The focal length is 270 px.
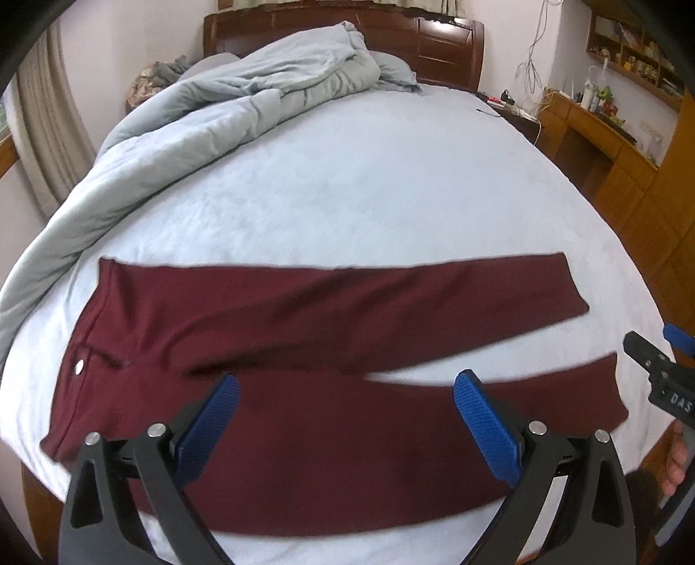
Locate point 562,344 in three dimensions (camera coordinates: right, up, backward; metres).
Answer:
(0.354, -0.082, -0.331)

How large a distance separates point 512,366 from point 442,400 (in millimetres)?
125

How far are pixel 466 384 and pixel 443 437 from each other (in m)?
0.21

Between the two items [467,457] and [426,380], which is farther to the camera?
[426,380]

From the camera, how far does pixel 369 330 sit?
0.34 metres

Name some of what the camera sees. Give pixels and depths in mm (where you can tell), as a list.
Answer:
- small silver button (79,367)
- bed (369,196): 526 mm
- dark wooden headboard (435,44)
- rumpled grey quilt (243,100): 626 mm

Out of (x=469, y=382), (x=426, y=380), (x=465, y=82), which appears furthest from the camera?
(x=465, y=82)

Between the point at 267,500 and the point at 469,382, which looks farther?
the point at 267,500

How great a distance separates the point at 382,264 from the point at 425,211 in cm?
17.6

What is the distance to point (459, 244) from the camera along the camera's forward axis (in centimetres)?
44.9

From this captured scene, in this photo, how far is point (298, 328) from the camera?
1.107 feet

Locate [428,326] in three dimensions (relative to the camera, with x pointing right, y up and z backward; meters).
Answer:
(0.108, -0.043, -0.348)

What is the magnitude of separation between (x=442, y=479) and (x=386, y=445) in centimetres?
7.9

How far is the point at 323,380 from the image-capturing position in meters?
0.29

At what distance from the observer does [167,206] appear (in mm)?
495

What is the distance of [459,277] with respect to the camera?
0.40 metres

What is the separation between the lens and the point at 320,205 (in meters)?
0.50

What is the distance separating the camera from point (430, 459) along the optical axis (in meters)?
0.24
